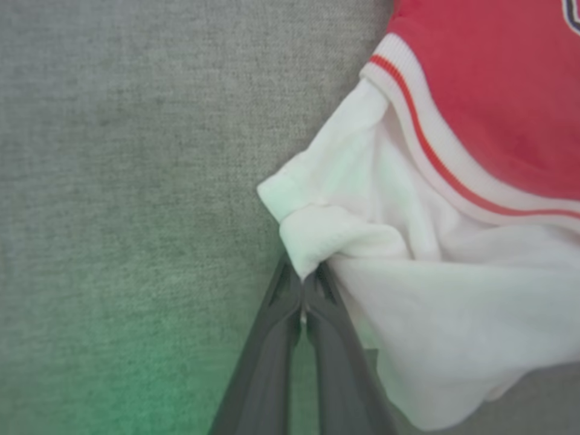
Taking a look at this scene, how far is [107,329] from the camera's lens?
0.306 feet

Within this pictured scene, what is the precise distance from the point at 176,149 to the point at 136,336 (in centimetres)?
5.9

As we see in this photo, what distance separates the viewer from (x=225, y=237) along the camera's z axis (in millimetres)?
96

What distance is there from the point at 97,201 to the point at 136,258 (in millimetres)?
21

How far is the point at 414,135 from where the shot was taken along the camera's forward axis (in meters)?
0.098

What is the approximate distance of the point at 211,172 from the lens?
0.313ft

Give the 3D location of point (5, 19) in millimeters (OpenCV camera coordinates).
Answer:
(-90, -62, 90)

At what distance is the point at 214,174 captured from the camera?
0.313 ft

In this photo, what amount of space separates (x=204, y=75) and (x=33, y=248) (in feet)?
0.243

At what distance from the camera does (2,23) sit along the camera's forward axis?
90 millimetres

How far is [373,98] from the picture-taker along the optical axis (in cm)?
9.6

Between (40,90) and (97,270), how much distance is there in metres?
0.058

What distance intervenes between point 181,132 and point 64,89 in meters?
0.038

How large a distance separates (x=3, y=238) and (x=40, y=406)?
5.3cm

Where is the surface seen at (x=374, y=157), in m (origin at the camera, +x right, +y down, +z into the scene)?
(0.028, -0.020, 0.098)

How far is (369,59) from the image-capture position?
101 millimetres

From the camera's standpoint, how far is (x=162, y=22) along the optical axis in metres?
0.096

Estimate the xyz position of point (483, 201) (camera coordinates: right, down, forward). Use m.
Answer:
(0.066, -0.005, 0.097)
